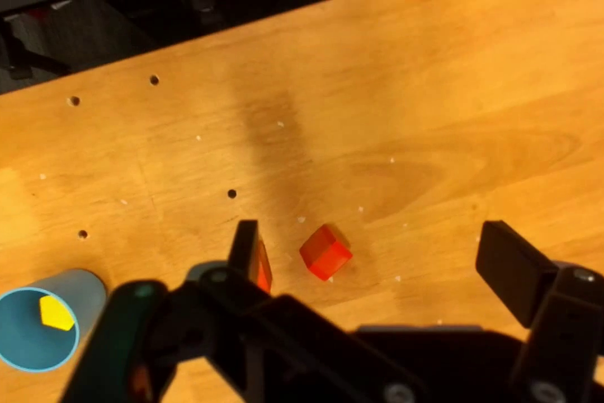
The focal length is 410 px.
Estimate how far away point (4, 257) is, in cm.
43.6
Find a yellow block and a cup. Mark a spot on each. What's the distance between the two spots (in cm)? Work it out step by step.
Yellow block: at (56, 314), depth ≈ 40.7 cm
Cup: at (86, 291), depth ≈ 40.2 cm
Difference in the image plane ≈ 4.1 cm
Depth difference = 40.7 − 40.2 = 0.5 cm
Total distance = √(difference in the image plane² + depth difference²) = √(4.1² + 0.5²) = 4.1 cm
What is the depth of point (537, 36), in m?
0.413
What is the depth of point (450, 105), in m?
0.422
